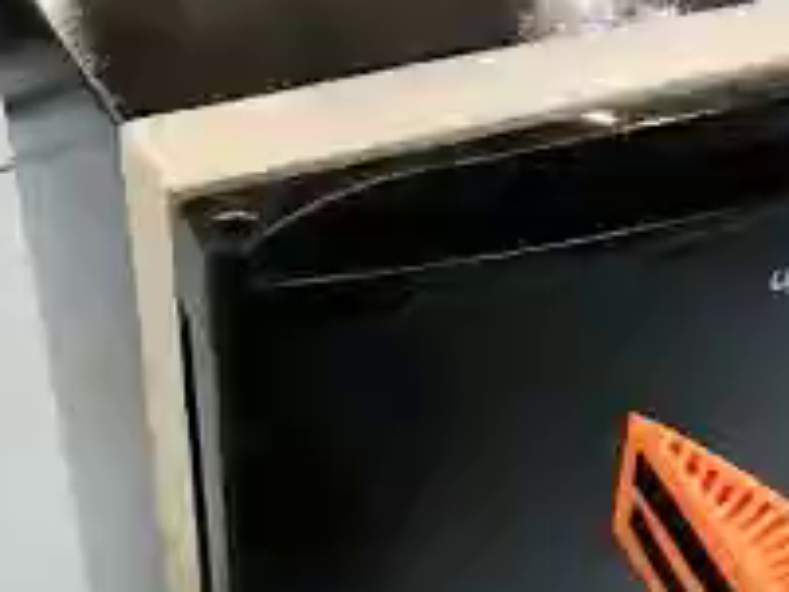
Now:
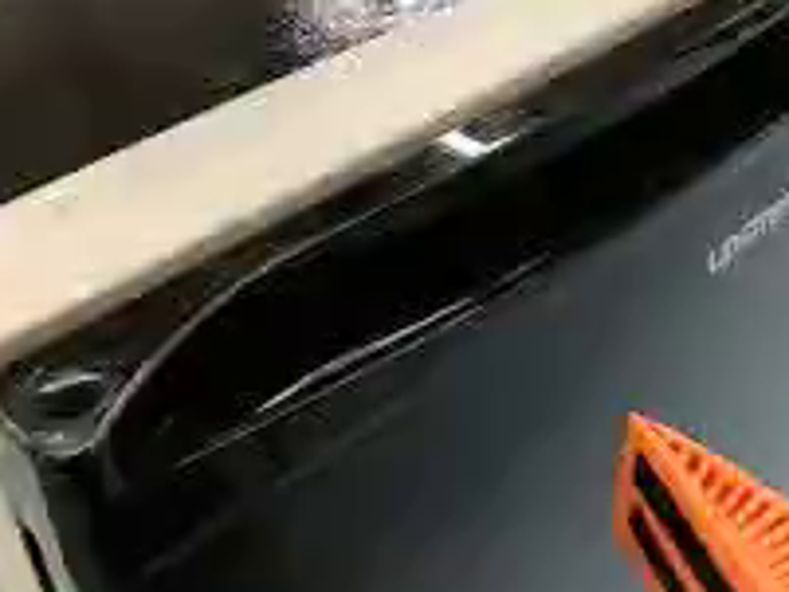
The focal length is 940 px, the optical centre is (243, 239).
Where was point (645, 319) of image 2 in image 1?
[696, 308]
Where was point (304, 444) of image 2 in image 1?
[384, 302]
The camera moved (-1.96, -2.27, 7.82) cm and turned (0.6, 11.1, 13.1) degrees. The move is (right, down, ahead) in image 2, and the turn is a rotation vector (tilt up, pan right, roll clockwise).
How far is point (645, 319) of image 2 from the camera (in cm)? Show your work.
In image 1: (696, 308)
Lens distortion: small
With the camera's turn undone = (696, 308) rotated by (-0.6, -11.1, -13.1) degrees = (494, 235)
Disparity in x = 494 - 645 = -151 px
Pixels from centre = 494 - 243 = 251 px
Depth = (focal length · move right - pixels from centre · move ahead) / disparity = (940 · (-1.96) - 251 · 7.82) / (-151) = (-1842.4 - 1962.82) / (-151) = -3805.22 / (-151) = 25.2 cm
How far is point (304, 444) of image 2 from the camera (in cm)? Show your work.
In image 1: (384, 302)
Lens distortion: small
With the camera's turn undone = (384, 302) rotated by (-0.6, -11.1, -13.1) degrees = (214, 298)
Disparity in y = 298 - 444 = -146 px
Pixels from centre = 298 - 239 = 59 px
Depth = (focal length · move down - pixels from centre · move ahead) / disparity = (940 · (-2.27) - 59 · 7.82) / (-146) = (-2133.8 - 461.38) / (-146) = -2595.18 / (-146) = 17.8 cm
